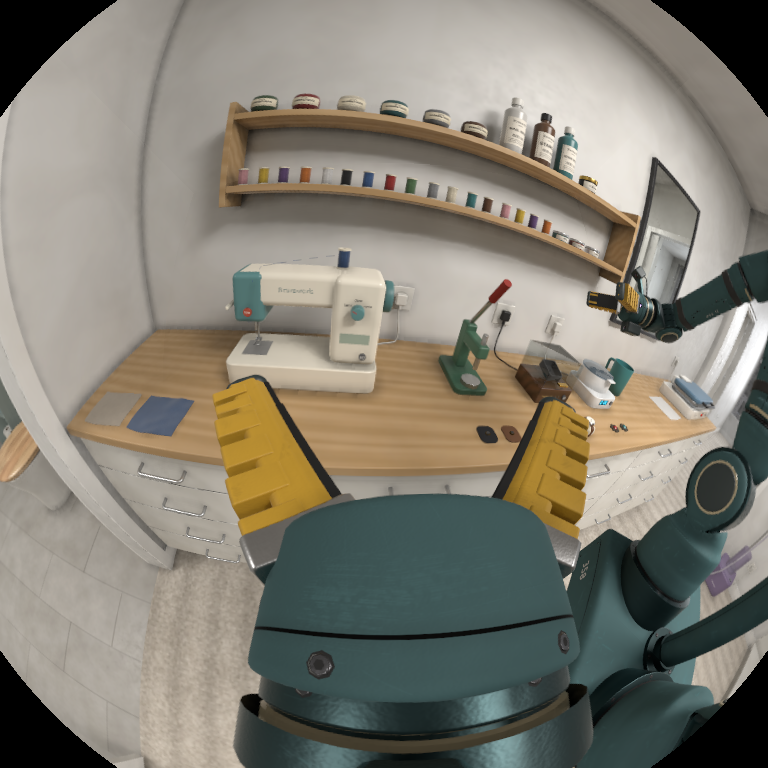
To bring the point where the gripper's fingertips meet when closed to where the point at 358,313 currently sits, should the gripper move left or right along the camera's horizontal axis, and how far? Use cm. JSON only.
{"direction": "left", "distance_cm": 6.4}

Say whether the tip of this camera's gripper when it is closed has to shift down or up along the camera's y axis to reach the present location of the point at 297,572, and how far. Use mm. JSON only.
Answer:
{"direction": "down", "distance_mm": 17}

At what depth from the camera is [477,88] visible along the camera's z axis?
1.639ft

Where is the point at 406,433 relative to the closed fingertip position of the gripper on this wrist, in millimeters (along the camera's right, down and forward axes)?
(41, 98, 508)

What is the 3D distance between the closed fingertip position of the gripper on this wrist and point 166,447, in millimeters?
594

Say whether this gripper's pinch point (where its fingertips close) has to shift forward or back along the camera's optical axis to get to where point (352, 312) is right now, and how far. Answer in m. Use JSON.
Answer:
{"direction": "forward", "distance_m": 0.469}

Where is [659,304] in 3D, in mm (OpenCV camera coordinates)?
(551, -159, 354)

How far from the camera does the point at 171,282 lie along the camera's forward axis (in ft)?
2.53

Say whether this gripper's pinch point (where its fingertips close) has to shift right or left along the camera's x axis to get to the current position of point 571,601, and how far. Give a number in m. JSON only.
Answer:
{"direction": "right", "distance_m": 0.272}

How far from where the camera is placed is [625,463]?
0.80 metres

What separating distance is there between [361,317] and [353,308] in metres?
0.03

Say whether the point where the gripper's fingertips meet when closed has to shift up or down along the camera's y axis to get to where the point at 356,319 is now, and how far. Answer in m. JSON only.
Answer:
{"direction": "up", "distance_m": 0.153}

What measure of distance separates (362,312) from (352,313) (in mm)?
22

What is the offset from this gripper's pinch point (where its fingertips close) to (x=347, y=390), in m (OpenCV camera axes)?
(-0.101, 0.003, 0.589)

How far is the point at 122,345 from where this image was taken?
0.66 metres

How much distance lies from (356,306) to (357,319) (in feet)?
0.09

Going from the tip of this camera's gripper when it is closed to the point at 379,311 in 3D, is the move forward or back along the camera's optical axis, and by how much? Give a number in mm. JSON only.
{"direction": "forward", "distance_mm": 501}

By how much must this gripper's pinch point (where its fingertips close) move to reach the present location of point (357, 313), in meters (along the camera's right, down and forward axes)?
(-0.066, -0.165, 0.472)

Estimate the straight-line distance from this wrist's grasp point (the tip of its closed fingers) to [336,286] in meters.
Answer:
0.52

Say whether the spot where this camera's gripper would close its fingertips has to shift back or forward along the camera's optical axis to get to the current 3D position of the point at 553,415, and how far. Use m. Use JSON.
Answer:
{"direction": "back", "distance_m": 0.022}
